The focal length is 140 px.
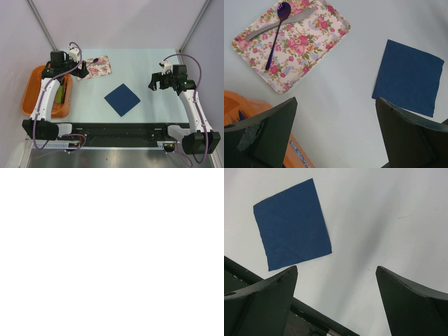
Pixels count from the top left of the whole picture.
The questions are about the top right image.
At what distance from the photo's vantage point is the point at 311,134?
39.1cm

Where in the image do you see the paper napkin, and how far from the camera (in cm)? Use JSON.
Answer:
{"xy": [409, 77], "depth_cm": 43.0}

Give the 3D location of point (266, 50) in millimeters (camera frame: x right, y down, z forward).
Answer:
(-207, -103, 399)

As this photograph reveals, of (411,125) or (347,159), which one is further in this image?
(347,159)

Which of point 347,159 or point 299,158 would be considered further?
point 347,159

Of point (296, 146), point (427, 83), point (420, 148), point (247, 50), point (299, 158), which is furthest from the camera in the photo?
point (427, 83)

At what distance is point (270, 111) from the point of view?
105 mm

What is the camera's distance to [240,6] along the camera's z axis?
16.08 inches

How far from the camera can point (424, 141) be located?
68mm

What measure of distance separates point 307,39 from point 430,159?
1.348 feet

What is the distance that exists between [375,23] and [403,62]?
0.15 metres

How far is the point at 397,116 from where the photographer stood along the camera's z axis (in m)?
0.10

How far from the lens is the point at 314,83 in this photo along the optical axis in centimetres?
40.5

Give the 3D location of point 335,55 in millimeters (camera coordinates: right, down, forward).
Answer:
(-5, -92, 419)

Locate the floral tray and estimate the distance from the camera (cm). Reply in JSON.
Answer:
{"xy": [314, 45], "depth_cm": 41.3}

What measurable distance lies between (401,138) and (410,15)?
0.50 meters

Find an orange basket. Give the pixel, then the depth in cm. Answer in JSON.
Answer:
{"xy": [245, 108], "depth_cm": 22.4}

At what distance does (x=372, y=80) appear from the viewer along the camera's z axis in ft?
1.38

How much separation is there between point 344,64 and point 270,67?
21.8cm

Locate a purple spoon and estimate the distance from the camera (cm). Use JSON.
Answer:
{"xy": [277, 33], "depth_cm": 40.1}

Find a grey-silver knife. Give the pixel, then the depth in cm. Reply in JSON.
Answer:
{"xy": [281, 23], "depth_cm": 40.9}

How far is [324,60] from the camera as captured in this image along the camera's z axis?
1.358 ft
